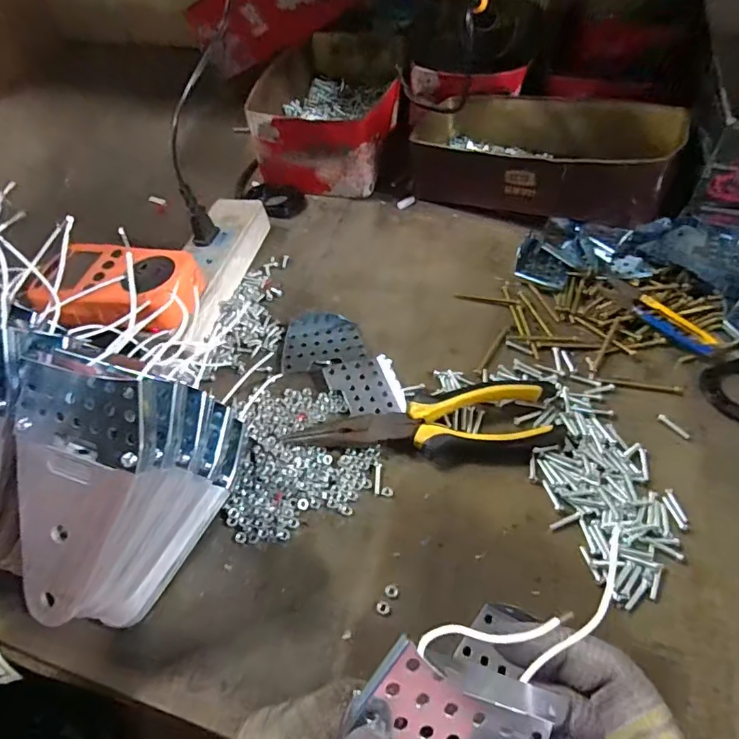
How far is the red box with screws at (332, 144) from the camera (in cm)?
59.2
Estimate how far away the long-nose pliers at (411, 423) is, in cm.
36.3
